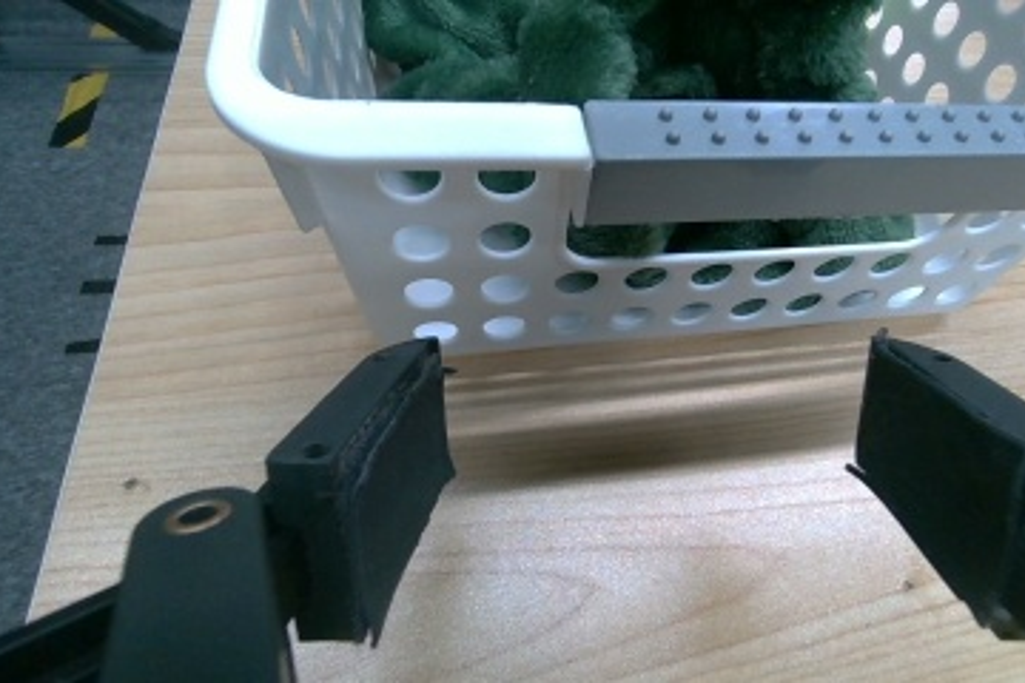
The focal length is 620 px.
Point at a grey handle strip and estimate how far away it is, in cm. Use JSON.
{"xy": [838, 160], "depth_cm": 8.5}
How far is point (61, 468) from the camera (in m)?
0.679
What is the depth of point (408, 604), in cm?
11.6
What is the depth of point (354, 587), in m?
0.066
